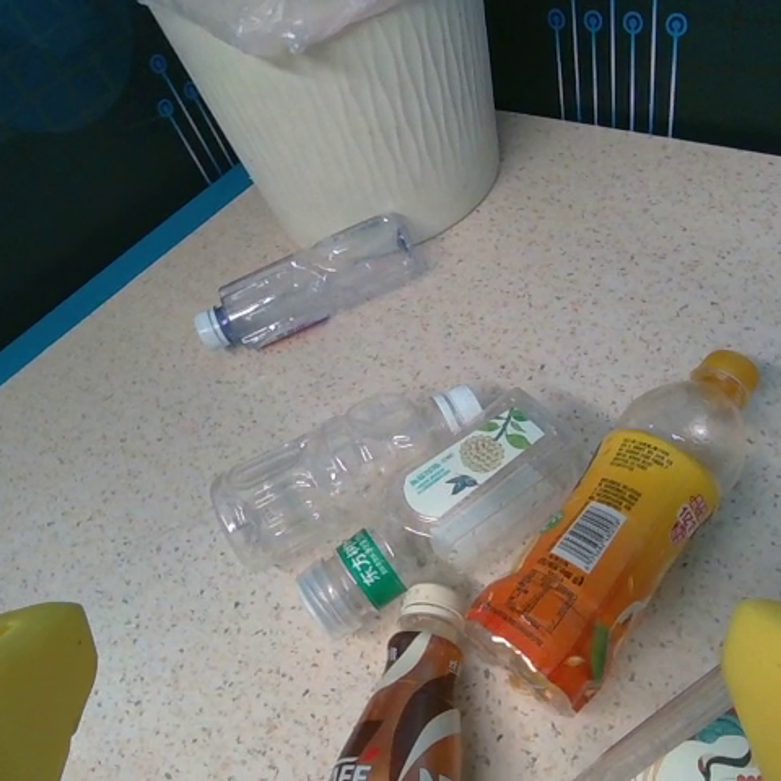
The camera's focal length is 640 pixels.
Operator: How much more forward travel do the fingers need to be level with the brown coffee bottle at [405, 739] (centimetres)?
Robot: 10.3 centimetres
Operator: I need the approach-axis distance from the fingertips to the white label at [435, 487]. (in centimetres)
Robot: 20.1 centimetres
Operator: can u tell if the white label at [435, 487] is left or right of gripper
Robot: Right
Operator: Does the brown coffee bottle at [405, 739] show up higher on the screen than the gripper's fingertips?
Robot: No
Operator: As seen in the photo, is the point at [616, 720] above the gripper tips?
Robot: No
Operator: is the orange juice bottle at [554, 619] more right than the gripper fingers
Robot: Yes
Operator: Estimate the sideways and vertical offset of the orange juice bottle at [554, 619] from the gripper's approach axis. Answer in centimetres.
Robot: Right: 6.3 centimetres, down: 12.5 centimetres
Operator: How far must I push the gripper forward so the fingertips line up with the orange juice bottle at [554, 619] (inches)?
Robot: 4.9 inches
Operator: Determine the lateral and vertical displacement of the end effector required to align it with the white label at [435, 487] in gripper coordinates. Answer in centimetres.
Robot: Right: 1.7 centimetres, down: 11.1 centimetres
